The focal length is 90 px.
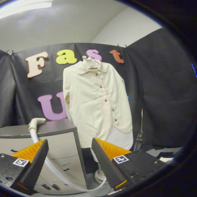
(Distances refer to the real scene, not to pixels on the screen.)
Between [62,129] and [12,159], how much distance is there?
10.96 inches

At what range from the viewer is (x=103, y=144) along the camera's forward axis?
0.12 metres

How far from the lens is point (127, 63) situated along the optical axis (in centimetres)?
124.8

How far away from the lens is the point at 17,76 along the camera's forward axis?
62.8cm

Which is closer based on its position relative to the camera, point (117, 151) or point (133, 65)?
point (117, 151)

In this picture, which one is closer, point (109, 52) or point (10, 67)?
point (10, 67)

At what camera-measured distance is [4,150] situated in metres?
0.16

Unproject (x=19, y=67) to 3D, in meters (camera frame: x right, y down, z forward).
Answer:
(-0.819, -0.420, 0.643)

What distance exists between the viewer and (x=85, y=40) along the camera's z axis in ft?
6.45

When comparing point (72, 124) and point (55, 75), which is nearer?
point (72, 124)

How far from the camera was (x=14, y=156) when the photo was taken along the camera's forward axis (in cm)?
4.6

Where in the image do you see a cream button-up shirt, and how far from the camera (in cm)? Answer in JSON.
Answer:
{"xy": [97, 101], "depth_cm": 56.5}

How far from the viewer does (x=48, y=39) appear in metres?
1.38

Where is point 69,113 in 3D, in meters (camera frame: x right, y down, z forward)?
(-0.177, 0.111, 0.531)

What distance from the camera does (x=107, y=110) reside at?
1.878 feet

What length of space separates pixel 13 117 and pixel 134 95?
1.41 m

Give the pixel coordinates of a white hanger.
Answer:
(88, 59)

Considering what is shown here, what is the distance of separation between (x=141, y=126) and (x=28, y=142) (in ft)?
4.68

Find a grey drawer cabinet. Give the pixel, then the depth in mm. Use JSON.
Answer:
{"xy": [57, 137], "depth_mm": 283}

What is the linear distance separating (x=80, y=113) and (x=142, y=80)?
1149mm
